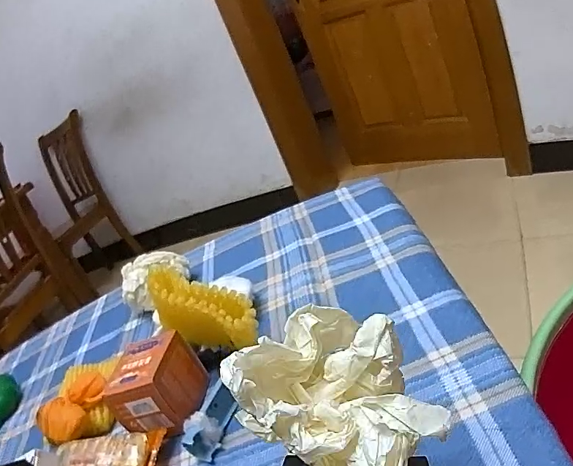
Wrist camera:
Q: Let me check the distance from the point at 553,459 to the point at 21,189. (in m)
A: Somewhere around 1.84 m.
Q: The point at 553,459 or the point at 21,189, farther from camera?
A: The point at 21,189 sits farther back.
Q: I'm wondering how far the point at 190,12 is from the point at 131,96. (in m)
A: 0.51 m
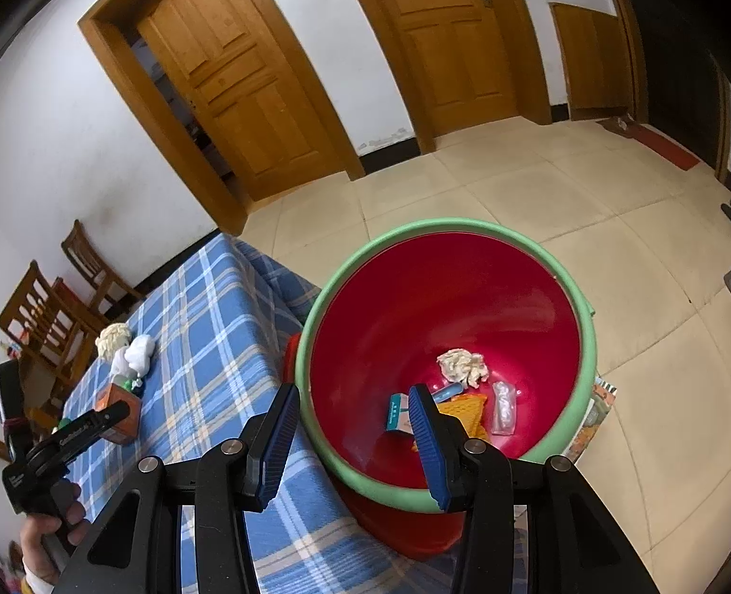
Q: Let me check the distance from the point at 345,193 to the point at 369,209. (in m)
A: Somewhere around 0.29 m.
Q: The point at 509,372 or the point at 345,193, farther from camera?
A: The point at 345,193 sits farther back.
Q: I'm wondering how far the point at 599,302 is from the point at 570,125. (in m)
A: 1.53 m
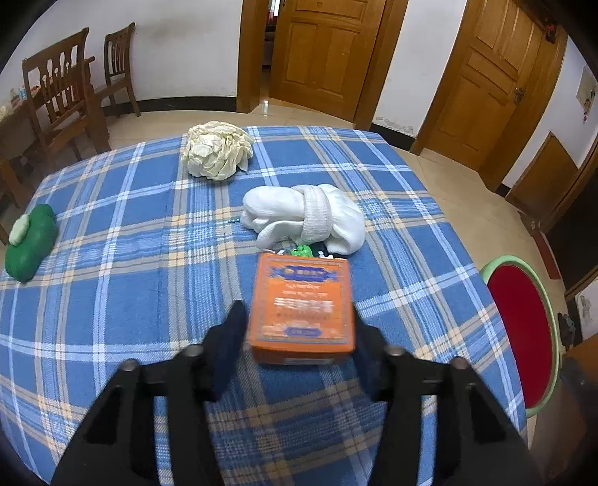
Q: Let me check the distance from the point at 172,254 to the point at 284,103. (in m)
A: Somewhere around 1.95 m.
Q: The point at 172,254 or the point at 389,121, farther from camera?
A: The point at 389,121 sits farther back.
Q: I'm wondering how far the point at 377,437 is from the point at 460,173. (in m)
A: 2.05 m
